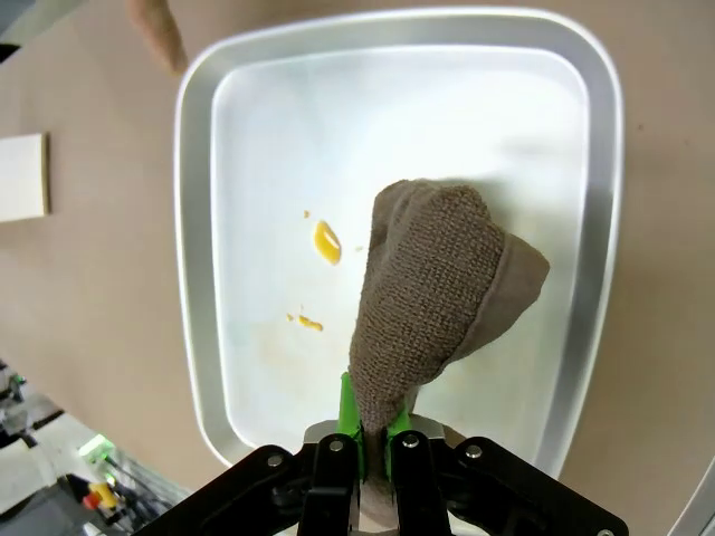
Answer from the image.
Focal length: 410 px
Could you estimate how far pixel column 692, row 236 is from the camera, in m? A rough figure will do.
0.17
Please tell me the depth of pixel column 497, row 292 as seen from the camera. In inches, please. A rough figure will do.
4
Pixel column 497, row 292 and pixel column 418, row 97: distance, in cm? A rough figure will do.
17
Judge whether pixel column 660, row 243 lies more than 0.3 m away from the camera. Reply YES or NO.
NO.
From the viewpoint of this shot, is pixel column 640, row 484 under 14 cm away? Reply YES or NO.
NO.
